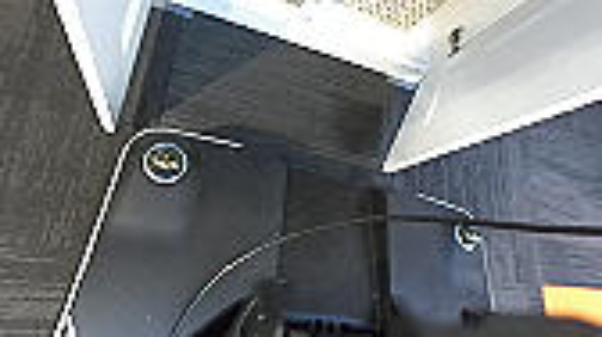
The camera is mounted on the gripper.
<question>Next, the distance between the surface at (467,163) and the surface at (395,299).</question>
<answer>72.0cm</answer>
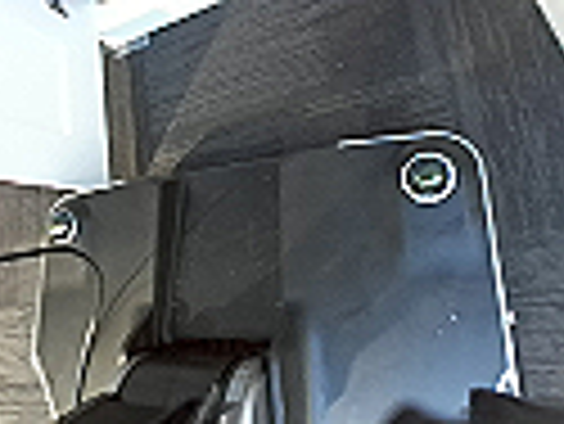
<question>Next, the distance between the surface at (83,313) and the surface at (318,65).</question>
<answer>61.4cm</answer>
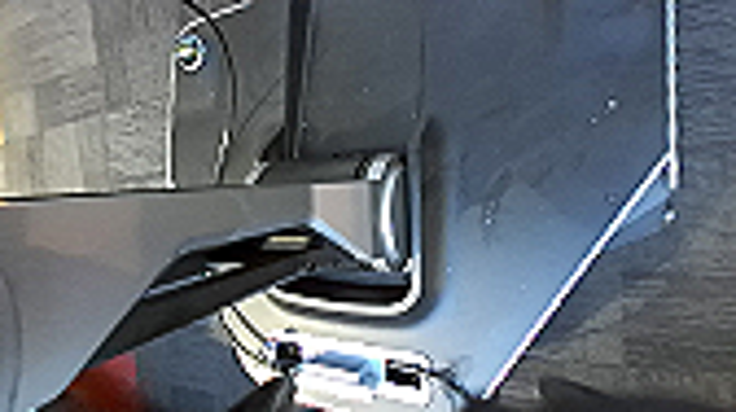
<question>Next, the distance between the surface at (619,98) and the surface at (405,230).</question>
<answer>26.0cm</answer>
